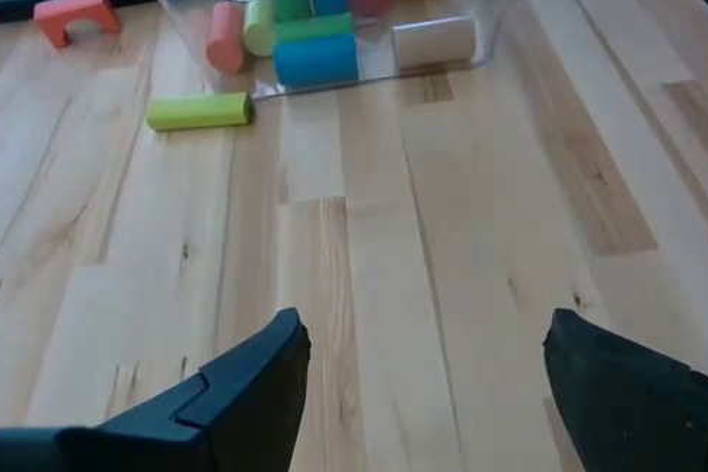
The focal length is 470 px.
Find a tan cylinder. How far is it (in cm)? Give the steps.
Pixel: (437, 40)
Endpoints: (393, 47), (476, 36)
Span in the image = √((476 - 393)² + (47 - 36)²) = 84 px
Actual span ≈ 6.6 cm
Depth = focal length × actual span / span in the image = 470 × 6.6 / 84 = 36.9 cm
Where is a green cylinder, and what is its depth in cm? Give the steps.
Pixel: (329, 25)
Endpoints: (275, 33), (352, 22)
Span in the image = √((352 - 275)² + (33 - 22)²) = 78 px
Actual span ≈ 6.0 cm
Depth = focal length × actual span / span in the image = 470 × 6.0 / 78 = 36.2 cm
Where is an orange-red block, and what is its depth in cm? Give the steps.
Pixel: (64, 9)
Endpoints: (41, 28), (111, 9)
Span in the image = √((111 - 41)² + (28 - 9)²) = 73 px
Actual span ≈ 6.6 cm
Depth = focal length × actual span / span in the image = 470 × 6.6 / 73 = 42.5 cm
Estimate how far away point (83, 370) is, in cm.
25.7
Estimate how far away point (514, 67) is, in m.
0.370
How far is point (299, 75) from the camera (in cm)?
36.3
